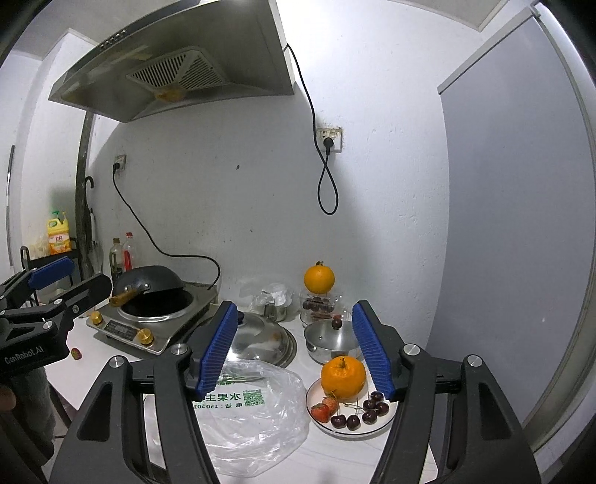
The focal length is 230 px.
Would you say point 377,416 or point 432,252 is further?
point 432,252

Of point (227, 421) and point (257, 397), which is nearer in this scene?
point (227, 421)

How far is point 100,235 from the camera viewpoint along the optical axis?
36.38 inches

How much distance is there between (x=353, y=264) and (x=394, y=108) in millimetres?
625

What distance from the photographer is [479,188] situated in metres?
0.39

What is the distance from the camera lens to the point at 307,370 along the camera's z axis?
0.50 meters

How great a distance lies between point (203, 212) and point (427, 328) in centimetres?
103.9

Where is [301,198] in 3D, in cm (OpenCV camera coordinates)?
(2.5, -16.0, 79.6)

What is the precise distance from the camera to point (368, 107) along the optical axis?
28.26 inches

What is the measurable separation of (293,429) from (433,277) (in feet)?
2.46

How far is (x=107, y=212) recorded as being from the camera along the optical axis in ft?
2.95

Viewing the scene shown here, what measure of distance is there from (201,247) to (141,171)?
0.48m

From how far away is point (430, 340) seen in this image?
0.60m

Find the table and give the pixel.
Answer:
[97, 369]

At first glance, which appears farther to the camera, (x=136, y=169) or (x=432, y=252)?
(x=136, y=169)

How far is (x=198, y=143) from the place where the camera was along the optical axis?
80.4 cm

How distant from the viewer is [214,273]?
871 mm

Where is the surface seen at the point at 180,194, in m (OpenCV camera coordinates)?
(-0.468, -0.204, 0.842)

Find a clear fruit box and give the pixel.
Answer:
[319, 303]
